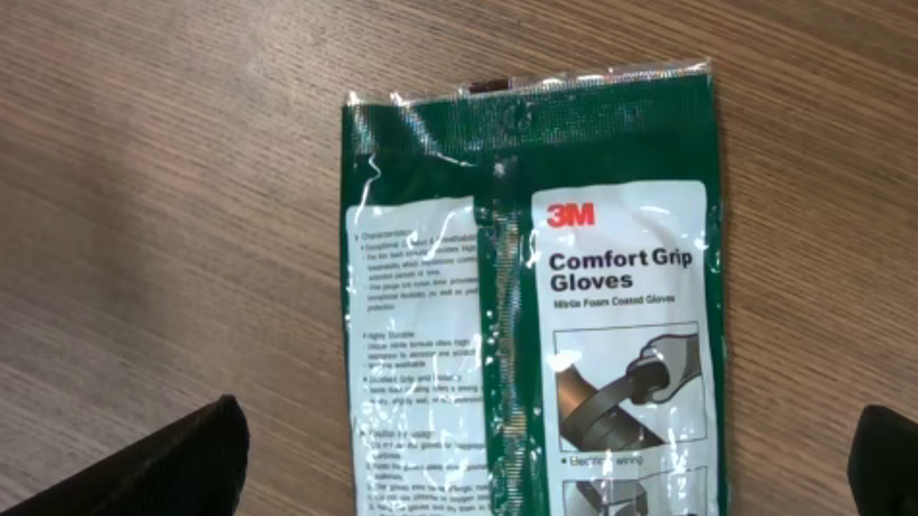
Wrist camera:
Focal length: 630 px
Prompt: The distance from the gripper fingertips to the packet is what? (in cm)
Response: 11.3 centimeters

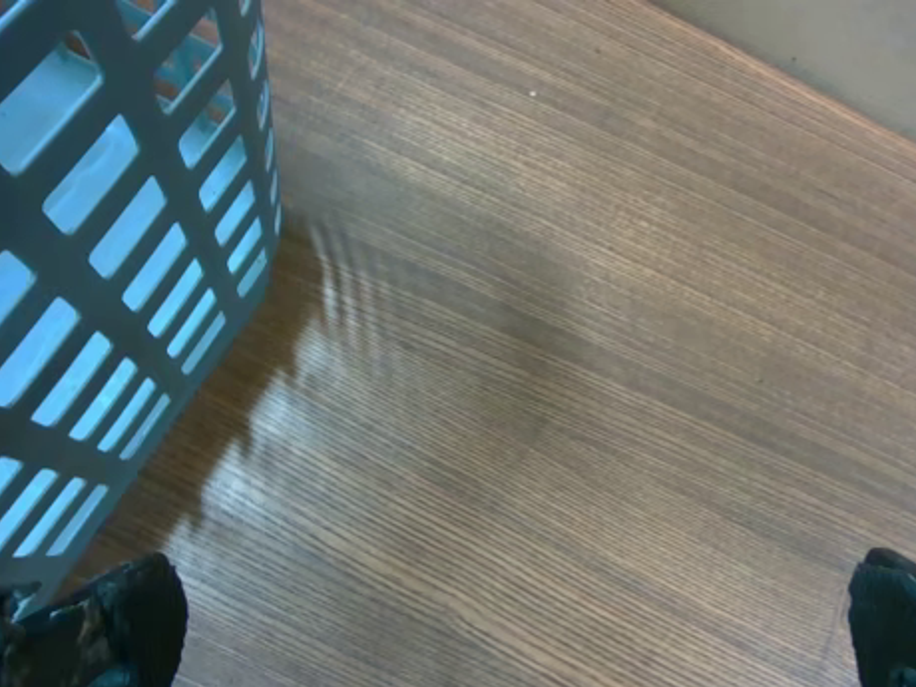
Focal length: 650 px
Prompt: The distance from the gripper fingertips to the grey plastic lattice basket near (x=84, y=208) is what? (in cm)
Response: 12.9 centimeters

